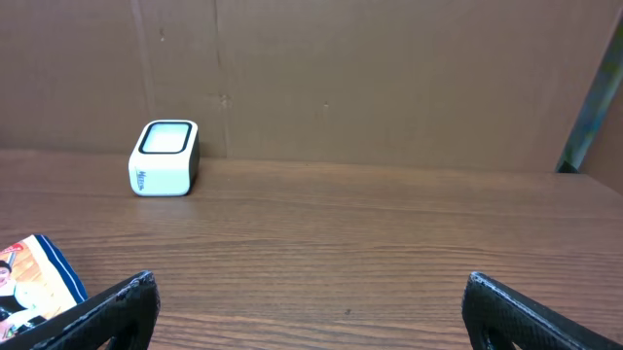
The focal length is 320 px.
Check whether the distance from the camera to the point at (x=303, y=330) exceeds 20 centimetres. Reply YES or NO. YES
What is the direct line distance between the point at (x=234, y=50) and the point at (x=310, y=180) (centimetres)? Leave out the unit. 26.5
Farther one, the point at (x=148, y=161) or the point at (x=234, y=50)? point at (x=234, y=50)
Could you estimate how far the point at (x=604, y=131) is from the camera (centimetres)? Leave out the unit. 57.0
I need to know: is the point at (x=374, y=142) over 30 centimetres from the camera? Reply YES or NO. YES
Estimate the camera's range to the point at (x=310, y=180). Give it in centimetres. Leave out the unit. 55.8
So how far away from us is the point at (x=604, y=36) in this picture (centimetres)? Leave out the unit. 51.2
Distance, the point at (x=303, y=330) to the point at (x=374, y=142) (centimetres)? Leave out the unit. 40.5
